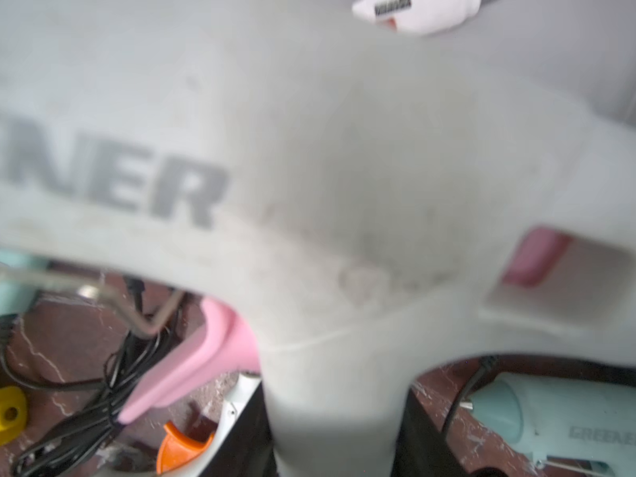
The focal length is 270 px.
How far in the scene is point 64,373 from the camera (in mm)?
215

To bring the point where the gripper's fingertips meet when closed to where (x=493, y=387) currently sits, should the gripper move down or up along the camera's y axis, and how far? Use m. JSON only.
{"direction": "down", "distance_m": 0.043}

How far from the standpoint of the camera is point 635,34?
0.666 feet

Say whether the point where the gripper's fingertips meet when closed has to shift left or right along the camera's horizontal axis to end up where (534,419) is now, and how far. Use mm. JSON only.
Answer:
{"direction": "right", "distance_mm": 123}

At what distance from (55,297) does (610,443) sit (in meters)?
0.389

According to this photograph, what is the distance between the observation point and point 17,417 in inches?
7.97

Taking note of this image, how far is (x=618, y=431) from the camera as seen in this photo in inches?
5.84

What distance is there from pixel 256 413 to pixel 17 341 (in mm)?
262

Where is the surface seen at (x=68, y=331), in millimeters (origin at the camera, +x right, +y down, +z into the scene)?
(-193, 67, 218)

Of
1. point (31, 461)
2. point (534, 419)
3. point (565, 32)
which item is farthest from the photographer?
point (565, 32)

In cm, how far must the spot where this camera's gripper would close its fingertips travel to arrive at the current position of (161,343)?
16.1

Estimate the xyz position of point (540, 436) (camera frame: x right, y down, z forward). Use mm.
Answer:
(130, 108, 151)

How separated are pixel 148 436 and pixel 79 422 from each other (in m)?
0.047

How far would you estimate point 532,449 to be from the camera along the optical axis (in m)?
0.152

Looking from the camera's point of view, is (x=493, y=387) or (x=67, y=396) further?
(x=67, y=396)

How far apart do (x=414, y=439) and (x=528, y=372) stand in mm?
190

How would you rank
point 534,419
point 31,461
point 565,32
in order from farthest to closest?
point 565,32, point 31,461, point 534,419

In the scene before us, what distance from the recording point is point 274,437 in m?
0.069

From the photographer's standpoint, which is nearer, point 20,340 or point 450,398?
point 450,398

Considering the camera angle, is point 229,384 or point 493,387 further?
point 229,384

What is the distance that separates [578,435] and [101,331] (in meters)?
0.327

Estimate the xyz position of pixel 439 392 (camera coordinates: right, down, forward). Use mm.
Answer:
(90, 106, 195)

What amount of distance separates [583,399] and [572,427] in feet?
0.065

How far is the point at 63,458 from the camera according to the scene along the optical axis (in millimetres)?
173

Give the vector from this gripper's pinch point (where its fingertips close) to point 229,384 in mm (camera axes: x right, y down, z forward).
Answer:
(-71, 52, 110)

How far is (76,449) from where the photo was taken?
0.174 metres

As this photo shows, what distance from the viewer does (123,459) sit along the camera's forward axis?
20.5 cm
